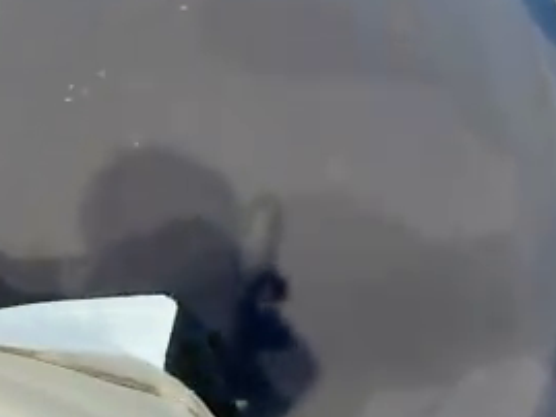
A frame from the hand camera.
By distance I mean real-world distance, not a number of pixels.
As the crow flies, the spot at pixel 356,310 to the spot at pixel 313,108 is 16.6cm.
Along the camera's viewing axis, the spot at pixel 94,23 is 32.4cm out.
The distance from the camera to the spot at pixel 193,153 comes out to 32.6cm.
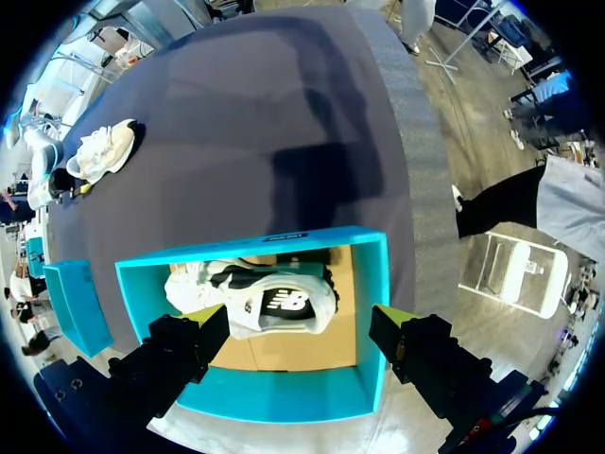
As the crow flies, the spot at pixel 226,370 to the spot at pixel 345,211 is 42.4cm.
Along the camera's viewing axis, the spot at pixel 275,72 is 30.8cm out.
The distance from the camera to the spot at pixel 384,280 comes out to 19.4cm.
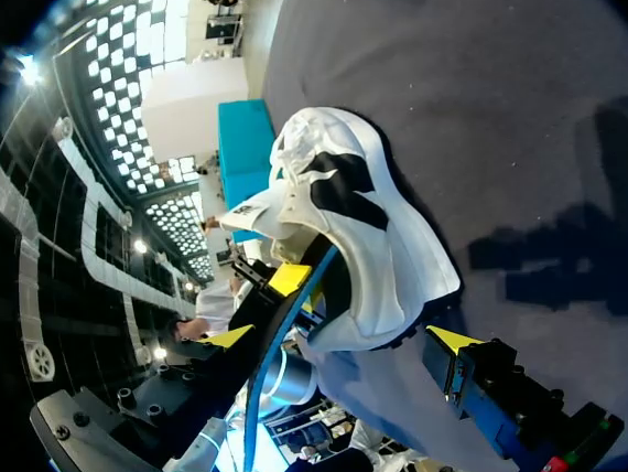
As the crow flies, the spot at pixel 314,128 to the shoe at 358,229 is 12.5cm.
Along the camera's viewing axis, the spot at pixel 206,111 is 467.8cm out.
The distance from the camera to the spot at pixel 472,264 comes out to 14.5cm.
